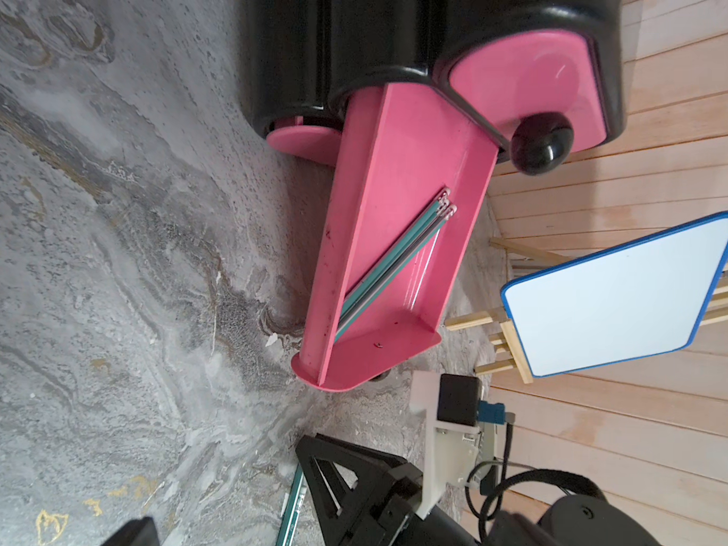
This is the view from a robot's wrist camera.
Would the hand remain short of the round black knob at (544, 134) following a 10 centimeters forward move along its axis? (yes/no)
yes
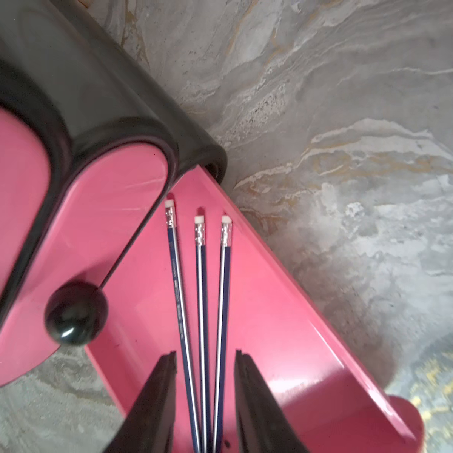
Would the hand remain short of the round black knob at (77, 308) following a 6.7 centimeters forward move along its axis? (yes/no)
no
